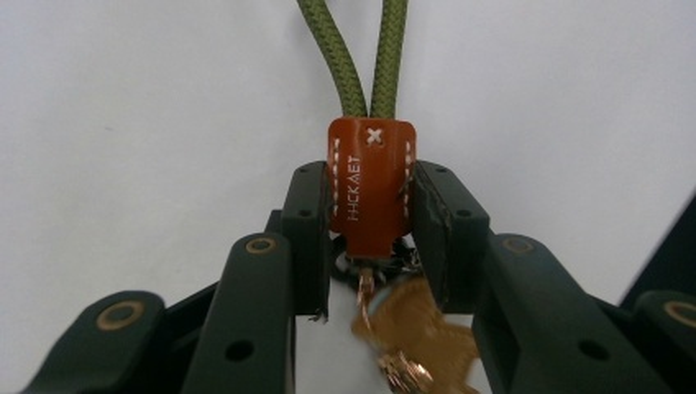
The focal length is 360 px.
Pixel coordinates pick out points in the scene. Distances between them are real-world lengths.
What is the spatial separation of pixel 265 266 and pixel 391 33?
0.071 metres

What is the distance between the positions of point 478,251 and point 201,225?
0.092 meters

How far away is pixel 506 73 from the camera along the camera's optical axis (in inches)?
4.94

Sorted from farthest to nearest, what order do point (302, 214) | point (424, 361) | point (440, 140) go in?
1. point (440, 140)
2. point (424, 361)
3. point (302, 214)

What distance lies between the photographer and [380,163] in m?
0.096

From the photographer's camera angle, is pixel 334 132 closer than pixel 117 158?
Yes

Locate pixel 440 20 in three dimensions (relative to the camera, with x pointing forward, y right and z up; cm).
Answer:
(12.3, 3.2, 6.1)

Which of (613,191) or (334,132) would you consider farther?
(613,191)

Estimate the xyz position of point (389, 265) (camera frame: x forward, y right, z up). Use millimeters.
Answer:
(101, 12, -19)

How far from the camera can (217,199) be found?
12.3 centimetres

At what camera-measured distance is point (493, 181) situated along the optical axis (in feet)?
0.422

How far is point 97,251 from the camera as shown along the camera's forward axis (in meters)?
0.122

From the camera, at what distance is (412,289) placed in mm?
103

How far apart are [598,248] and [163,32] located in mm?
173

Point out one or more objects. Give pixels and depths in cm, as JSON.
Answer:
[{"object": "brass key", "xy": [414, 329], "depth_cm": 10.3}]

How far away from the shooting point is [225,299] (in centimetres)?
6.0

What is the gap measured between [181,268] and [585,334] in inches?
4.66

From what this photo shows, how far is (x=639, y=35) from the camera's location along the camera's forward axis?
12.7 cm
